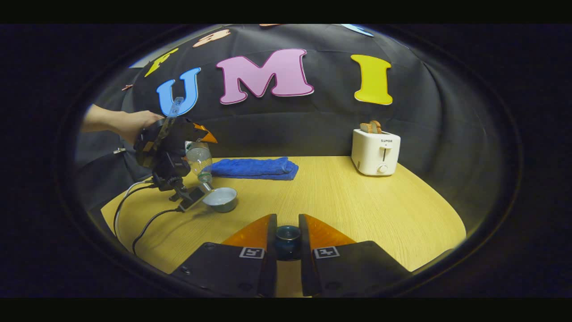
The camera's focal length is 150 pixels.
Q1. How far is the point at (211, 99) from where the picture was taken?
A1. 498 millimeters

Q2. How far is the dark teacup lid at (288, 236) from where the picture was taken?
A2. 102 millimeters

Q3. How far is the point at (327, 169) from where the picture was taken?
A3. 502 millimeters

Q4. How far is the point at (253, 105) from where the picture was taken?
A4. 512 millimeters

